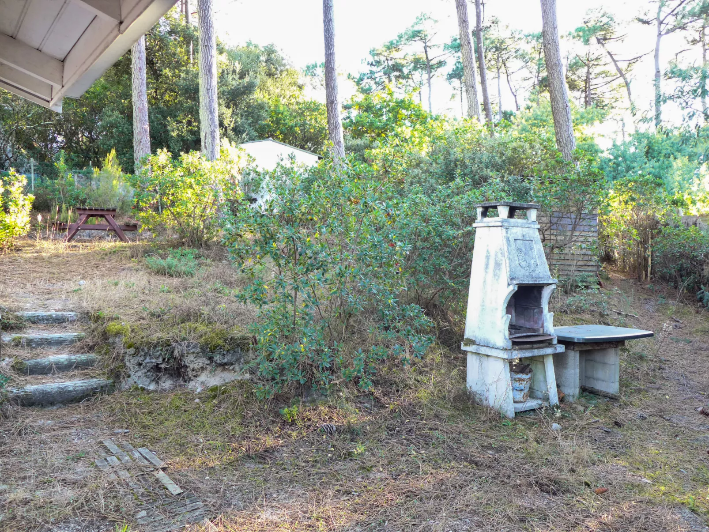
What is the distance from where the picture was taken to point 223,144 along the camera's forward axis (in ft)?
34.9

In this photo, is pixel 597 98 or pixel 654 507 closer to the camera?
pixel 654 507

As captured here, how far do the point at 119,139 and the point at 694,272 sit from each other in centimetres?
1786

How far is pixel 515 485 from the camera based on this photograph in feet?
9.82

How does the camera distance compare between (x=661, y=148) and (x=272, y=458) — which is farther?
(x=661, y=148)

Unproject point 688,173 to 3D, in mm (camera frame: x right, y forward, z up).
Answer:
(11901, 17328, 3288)

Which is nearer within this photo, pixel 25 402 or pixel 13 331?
pixel 25 402

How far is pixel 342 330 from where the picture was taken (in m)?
4.26

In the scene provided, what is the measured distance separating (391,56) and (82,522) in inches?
1213

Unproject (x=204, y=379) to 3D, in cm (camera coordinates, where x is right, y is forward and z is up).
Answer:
(-129, 416, -97)

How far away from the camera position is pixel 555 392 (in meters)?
4.36

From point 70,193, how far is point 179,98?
7851 millimetres

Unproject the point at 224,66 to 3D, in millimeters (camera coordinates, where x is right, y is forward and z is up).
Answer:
(-5180, 19375, 7951)

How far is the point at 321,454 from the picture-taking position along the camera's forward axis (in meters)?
3.35

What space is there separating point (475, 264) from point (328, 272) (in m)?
1.36

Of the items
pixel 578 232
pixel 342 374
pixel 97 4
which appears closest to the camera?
pixel 97 4

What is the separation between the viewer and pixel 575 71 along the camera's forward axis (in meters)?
26.2

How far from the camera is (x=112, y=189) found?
1134cm

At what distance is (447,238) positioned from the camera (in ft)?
17.3

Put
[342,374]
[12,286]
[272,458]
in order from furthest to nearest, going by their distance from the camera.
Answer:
[12,286], [342,374], [272,458]

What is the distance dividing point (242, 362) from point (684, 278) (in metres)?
8.27

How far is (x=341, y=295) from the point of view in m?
3.88

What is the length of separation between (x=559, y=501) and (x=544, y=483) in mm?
194
